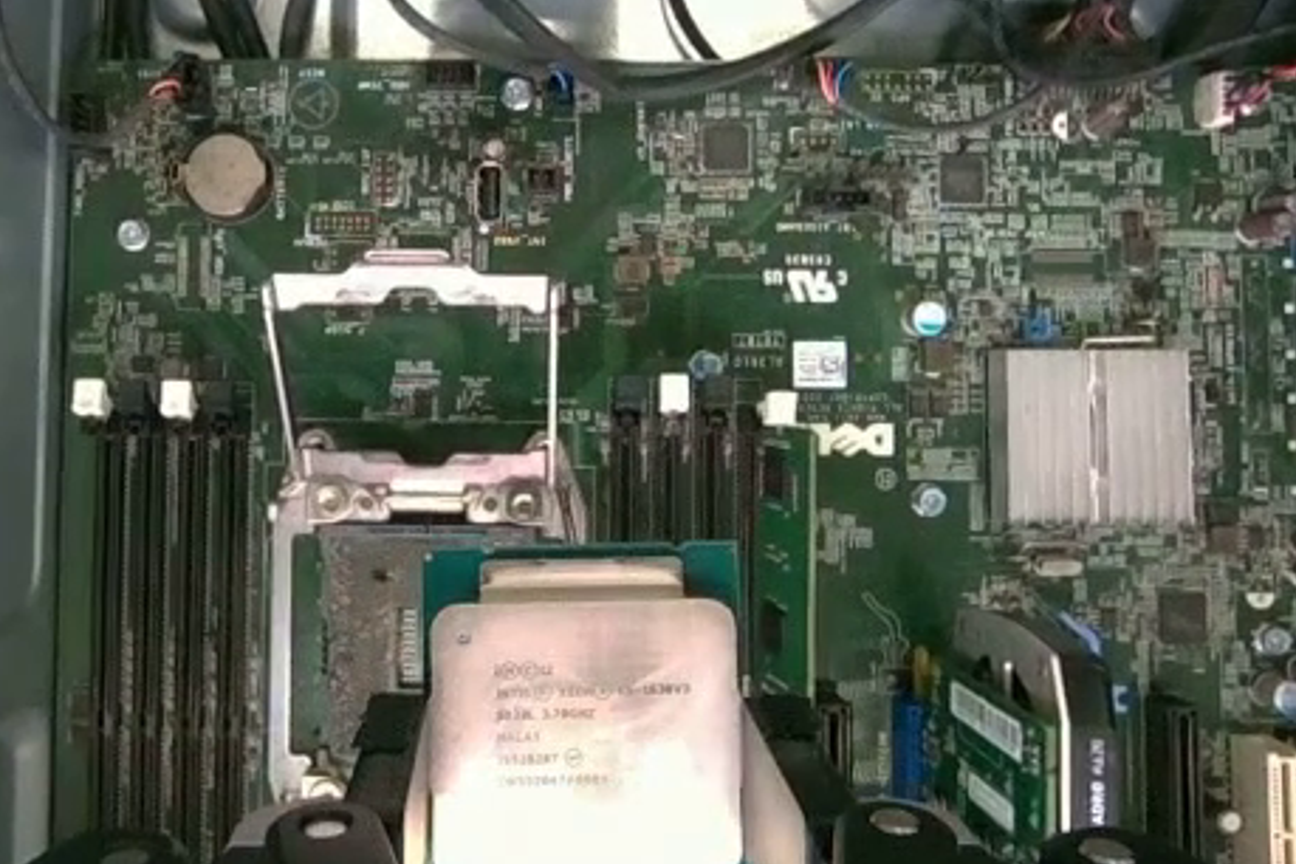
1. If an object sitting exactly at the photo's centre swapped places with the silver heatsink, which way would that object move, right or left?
right
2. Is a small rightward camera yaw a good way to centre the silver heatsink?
yes
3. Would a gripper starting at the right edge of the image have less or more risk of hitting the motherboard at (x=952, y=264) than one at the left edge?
more
